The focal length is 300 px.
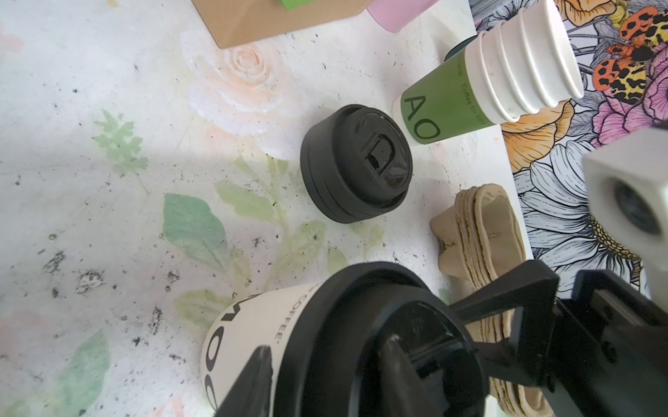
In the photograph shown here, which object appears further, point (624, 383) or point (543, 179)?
point (543, 179)

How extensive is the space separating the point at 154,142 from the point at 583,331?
9.57 inches

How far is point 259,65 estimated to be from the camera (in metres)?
0.239

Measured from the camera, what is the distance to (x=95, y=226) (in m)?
0.152

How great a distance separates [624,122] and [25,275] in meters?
0.803

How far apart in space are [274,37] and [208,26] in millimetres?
61

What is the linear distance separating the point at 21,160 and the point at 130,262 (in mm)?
65

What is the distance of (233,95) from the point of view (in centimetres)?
21.8

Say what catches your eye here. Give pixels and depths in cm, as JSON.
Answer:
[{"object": "takeout coffee", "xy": [241, 332], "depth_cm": 14.1}]

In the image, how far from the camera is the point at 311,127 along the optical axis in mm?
265

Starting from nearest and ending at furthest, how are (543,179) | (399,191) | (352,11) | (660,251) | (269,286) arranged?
(660,251), (269,286), (399,191), (352,11), (543,179)

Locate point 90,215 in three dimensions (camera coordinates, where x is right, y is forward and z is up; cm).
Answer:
(-12.3, 15.1, -0.3)

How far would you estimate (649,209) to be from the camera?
96 millimetres

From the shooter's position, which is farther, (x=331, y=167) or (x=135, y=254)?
(x=331, y=167)

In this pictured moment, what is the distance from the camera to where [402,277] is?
5.09 inches

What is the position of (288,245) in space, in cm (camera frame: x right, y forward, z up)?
(-3.4, 22.8, -2.5)

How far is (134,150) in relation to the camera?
0.555 ft

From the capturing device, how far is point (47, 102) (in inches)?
5.76
